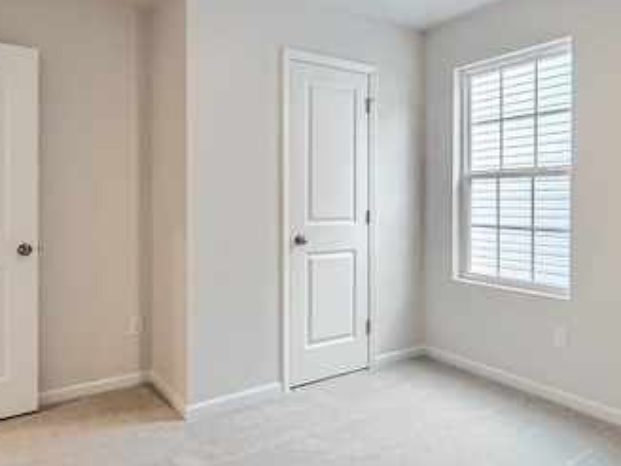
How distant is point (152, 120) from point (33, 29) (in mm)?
788

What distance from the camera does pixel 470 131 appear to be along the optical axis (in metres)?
3.52

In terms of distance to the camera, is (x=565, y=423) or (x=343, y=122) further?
(x=343, y=122)

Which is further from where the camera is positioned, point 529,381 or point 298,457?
point 529,381

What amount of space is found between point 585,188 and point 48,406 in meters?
3.25

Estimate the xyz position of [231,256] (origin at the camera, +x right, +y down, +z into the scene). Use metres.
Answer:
(-0.43, 0.13, 3.07)

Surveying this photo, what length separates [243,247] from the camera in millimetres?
3100

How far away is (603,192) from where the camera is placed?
8.68 feet

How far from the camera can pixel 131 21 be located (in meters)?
3.38

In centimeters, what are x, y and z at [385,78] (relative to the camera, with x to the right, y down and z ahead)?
(53, -108, 361)

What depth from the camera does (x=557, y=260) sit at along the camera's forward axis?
295cm

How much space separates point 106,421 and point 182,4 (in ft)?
7.44

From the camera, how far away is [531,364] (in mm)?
3082

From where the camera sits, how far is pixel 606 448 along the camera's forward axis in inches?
94.9

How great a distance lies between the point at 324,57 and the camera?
3.30 m

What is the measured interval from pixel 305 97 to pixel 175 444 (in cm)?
203

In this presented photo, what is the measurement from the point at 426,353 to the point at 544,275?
46.9 inches

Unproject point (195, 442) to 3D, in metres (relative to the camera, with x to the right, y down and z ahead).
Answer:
(-0.54, 1.01, 2.71)

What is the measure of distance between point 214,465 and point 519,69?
2752 millimetres

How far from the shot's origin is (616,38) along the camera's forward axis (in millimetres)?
2519

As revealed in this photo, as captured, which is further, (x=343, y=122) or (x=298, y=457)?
(x=343, y=122)
